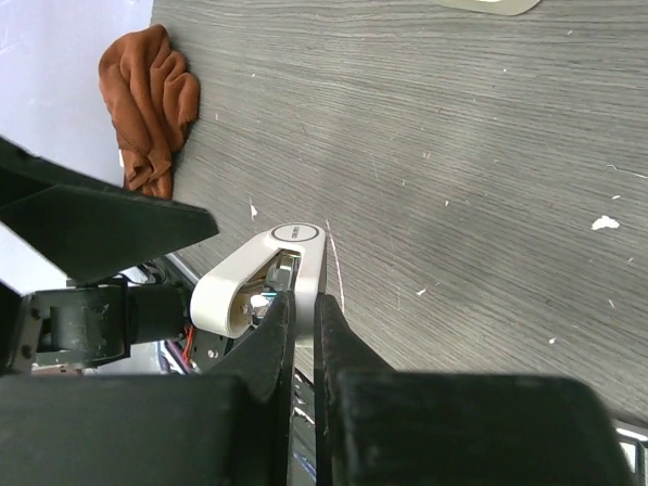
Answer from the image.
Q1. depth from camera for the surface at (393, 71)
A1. ~0.288 m

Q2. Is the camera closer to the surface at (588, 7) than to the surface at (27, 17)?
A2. Yes

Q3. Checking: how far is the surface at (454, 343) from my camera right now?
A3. ~0.256 m

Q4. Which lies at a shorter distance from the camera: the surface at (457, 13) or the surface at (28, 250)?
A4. The surface at (457, 13)

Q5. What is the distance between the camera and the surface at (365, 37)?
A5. ~0.306 m

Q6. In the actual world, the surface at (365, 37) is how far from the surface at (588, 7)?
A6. ~0.142 m

